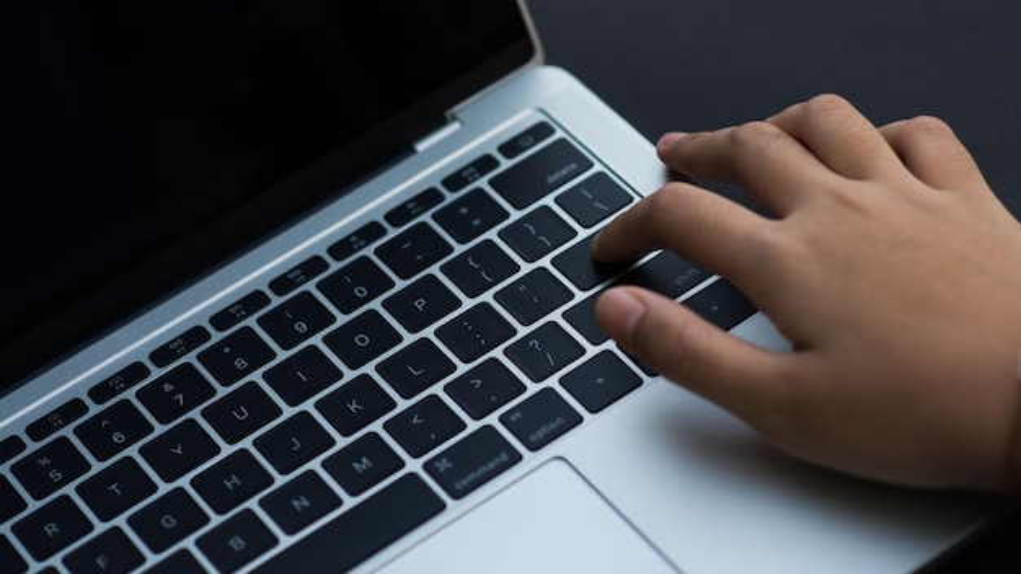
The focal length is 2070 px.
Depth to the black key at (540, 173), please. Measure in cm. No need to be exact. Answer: 56
